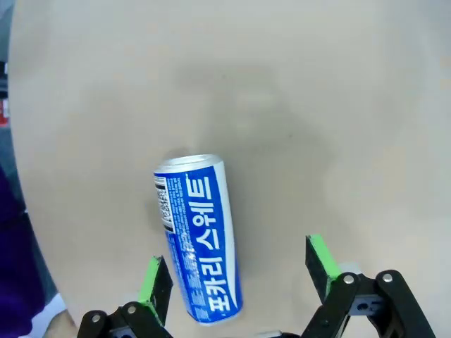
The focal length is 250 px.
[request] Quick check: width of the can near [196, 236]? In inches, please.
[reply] The can near [196, 236]: about 1.9 in.
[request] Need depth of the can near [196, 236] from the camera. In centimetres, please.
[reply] I'd estimate 17.3 cm.
